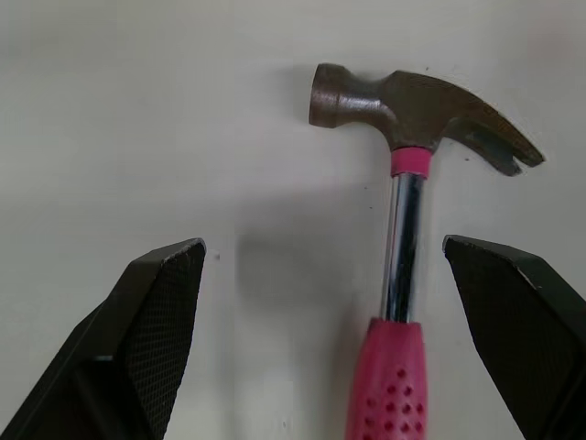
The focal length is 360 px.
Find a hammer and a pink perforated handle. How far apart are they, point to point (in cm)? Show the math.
Hammer: at (416, 109), depth ~ 11.4 cm
Pink perforated handle: at (387, 410), depth ~ 9.9 cm
Gap in the image plane ~ 8.9 cm
Depth gap = 11.4 - 9.9 = 1.5 cm
Straight-line distance = sqrt(gap in the image plane**2 + depth gap**2) = sqrt(8.9**2 + 1.5**2) = 9.0 cm
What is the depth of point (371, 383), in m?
0.10
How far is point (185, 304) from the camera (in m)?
0.08
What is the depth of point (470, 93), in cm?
11.9
